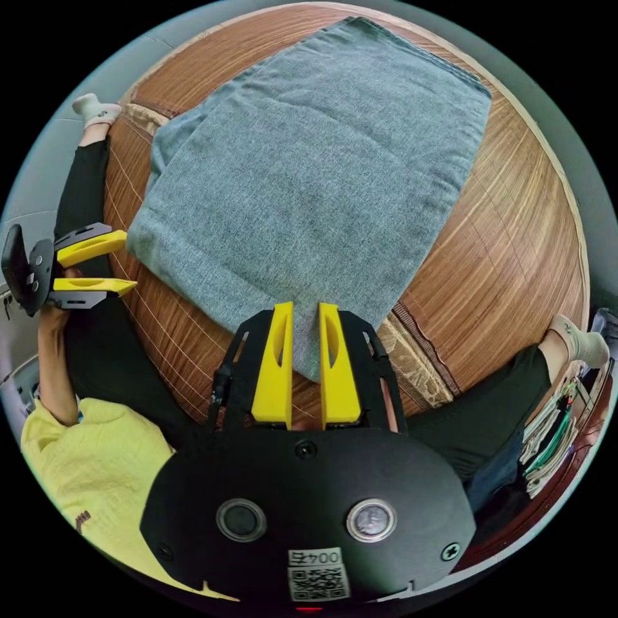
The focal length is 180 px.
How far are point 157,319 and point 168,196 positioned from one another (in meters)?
0.162

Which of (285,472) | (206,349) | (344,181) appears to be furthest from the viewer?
(206,349)

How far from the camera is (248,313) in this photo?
0.152m

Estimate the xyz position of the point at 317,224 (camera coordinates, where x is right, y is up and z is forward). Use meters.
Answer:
(0.007, 0.071, 0.135)

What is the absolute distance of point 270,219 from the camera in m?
0.134

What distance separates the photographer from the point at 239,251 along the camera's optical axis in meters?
0.140

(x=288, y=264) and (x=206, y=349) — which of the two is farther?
(x=206, y=349)

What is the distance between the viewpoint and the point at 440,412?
182 mm

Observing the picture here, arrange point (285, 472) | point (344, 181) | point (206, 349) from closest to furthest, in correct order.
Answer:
point (285, 472) < point (344, 181) < point (206, 349)

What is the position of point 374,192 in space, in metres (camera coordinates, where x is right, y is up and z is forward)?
(0.056, 0.101, 0.125)

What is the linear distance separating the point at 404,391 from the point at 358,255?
17.0 cm

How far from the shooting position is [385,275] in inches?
5.42

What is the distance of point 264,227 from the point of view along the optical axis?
136 millimetres

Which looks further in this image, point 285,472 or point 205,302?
point 205,302

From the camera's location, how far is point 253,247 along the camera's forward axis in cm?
13.9

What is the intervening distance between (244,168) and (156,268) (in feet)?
0.435

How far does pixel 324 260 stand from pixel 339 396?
107 millimetres

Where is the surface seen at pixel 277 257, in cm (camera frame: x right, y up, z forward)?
(-2.5, 4.5, 14.1)

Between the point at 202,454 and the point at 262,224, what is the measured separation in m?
0.152

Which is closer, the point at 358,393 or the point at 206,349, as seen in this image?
the point at 358,393

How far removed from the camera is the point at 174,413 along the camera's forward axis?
0.725ft

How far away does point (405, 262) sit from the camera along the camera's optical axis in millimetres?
130

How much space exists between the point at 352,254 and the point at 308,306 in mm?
57
